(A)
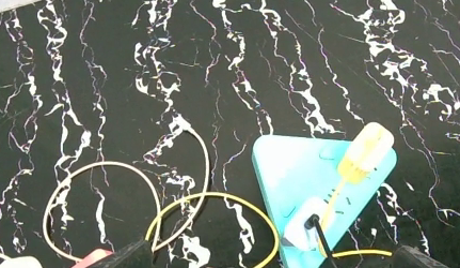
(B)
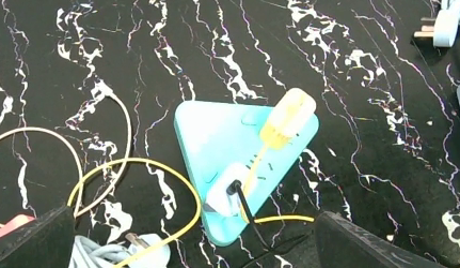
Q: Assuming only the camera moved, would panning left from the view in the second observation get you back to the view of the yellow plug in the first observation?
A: yes
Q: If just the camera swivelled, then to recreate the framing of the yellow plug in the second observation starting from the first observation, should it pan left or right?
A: right
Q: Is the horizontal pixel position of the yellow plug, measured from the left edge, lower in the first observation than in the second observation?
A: no
